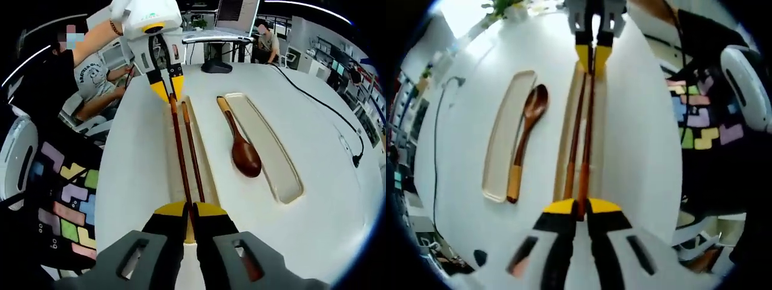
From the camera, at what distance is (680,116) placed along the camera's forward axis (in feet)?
0.62

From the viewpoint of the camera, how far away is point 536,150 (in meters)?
0.16

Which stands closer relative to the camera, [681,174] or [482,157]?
[681,174]

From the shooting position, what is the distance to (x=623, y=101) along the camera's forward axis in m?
0.18

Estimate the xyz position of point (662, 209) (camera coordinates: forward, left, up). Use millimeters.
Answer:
(132, -110, -90)

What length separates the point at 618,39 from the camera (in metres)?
0.24

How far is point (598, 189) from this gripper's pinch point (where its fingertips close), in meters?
0.03

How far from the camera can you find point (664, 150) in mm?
156

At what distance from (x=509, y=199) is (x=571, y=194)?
88 millimetres

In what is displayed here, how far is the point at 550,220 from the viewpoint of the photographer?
6.7cm

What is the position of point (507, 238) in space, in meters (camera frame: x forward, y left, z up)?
(0.127, 0.115, -0.144)

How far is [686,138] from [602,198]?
19.1 cm

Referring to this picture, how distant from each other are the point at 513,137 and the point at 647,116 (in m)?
0.20

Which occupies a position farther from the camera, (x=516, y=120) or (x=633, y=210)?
(x=516, y=120)

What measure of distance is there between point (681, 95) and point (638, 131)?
166mm

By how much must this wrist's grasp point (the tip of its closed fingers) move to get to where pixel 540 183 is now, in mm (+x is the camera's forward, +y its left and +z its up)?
(27, 52, -1)

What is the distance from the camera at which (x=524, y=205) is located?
14.3 cm

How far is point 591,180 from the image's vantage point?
150 millimetres

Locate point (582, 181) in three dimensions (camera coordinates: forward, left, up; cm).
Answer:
(12.1, 0.0, -3.7)

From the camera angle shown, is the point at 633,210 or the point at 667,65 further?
the point at 667,65

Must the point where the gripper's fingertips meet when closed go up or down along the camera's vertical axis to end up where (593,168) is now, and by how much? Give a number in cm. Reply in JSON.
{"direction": "up", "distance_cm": 2.0}

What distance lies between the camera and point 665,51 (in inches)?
47.63

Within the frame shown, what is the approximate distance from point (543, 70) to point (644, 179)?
255 millimetres

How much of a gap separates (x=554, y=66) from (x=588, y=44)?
102 mm

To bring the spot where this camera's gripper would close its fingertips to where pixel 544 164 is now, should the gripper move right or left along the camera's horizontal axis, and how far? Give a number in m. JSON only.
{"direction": "left", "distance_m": 0.047}

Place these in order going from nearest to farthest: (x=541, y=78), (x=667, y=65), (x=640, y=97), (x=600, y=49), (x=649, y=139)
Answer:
(x=600, y=49) < (x=649, y=139) < (x=640, y=97) < (x=541, y=78) < (x=667, y=65)

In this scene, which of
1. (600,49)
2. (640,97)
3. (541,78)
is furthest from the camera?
(541,78)
